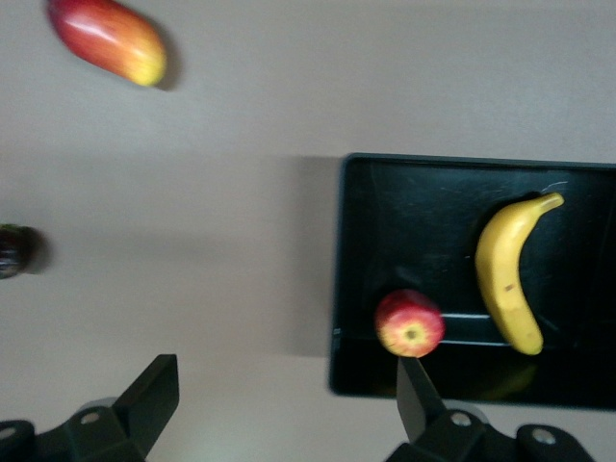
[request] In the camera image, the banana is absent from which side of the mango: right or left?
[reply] Left
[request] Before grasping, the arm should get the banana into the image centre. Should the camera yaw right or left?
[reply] Right
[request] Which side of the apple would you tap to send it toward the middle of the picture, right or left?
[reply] Right
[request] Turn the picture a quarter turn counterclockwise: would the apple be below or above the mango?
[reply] Above
